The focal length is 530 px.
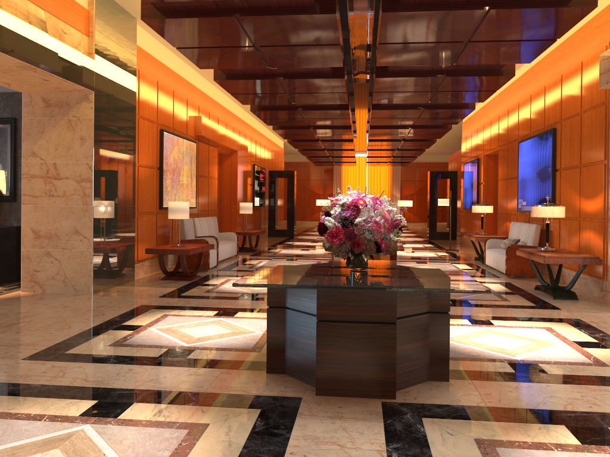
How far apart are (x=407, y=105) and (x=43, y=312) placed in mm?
8058

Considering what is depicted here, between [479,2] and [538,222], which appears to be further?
[538,222]

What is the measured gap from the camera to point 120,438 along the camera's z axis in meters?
2.79

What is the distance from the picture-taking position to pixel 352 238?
12.7ft

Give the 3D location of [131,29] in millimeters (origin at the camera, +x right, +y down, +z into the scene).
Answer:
(-2700, -2780, 8236)

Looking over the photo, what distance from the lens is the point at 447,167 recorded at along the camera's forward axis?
30.4 metres

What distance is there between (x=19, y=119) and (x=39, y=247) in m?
2.41

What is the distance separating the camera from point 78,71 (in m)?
6.72

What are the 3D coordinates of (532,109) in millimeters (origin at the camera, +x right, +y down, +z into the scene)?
(4387, -1881, 10162)

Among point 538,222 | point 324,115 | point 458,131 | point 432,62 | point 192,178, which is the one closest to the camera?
point 432,62

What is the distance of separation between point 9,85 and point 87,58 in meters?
1.05

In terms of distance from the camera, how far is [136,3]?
7773 mm

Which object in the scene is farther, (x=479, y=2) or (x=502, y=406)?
(x=479, y=2)

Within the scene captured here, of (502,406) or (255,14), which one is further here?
(255,14)

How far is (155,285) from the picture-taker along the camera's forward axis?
7.92 meters

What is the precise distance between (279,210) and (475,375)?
19.9 m

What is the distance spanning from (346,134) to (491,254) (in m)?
6.44

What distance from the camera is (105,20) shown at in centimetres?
738

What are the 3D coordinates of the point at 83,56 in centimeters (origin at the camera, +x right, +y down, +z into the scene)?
(-286, -195, 681)

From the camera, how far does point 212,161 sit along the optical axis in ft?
42.6

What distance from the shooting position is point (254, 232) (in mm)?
13112

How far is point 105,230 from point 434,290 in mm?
5576

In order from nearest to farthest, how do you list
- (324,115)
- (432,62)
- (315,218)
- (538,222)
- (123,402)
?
1. (123,402)
2. (432,62)
3. (538,222)
4. (324,115)
5. (315,218)
